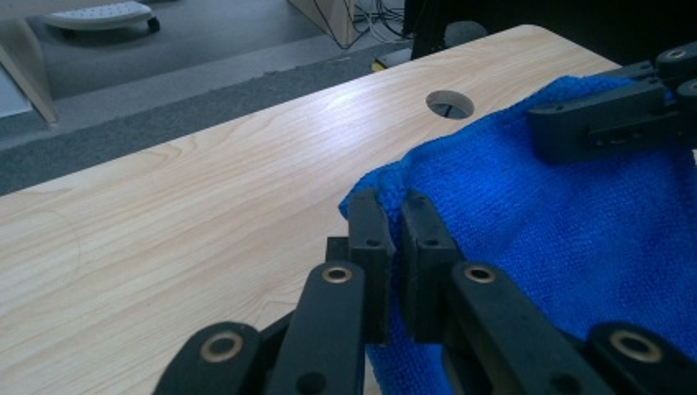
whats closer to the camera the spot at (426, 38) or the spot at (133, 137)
the spot at (133, 137)
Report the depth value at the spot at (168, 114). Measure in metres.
roughly 1.201 meters
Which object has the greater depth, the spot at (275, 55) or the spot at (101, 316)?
the spot at (275, 55)
